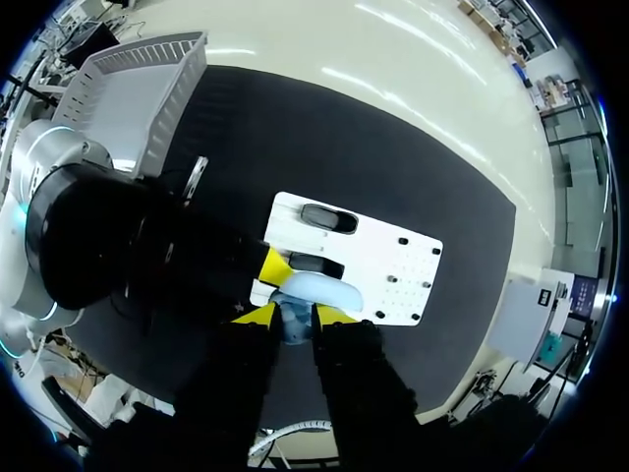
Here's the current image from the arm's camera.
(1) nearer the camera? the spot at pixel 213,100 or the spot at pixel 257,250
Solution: The spot at pixel 257,250.
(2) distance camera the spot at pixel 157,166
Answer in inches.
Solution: ~8.9 inches.
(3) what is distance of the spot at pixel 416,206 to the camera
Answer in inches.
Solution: ~11.8 inches.
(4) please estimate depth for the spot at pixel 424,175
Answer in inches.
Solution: ~11.8 inches.
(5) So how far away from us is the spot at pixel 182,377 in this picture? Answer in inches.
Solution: ~9.8 inches.
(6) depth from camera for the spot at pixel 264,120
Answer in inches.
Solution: ~10.2 inches.
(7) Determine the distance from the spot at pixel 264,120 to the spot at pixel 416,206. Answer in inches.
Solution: ~10.4 inches.
